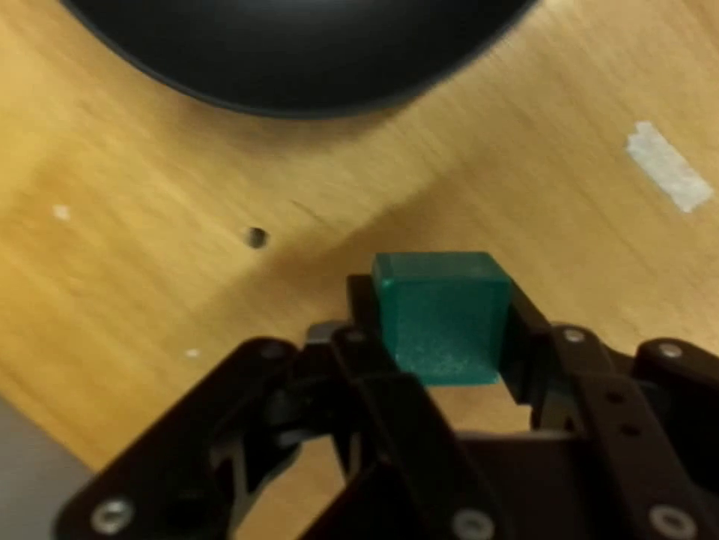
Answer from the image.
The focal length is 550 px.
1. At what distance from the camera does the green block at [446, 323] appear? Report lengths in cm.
15.0cm
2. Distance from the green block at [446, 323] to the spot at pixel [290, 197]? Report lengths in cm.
11.4cm
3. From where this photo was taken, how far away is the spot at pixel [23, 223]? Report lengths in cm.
25.0cm
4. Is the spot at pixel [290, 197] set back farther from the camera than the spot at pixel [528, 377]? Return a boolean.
true
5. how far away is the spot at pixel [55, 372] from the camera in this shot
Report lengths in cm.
26.8cm
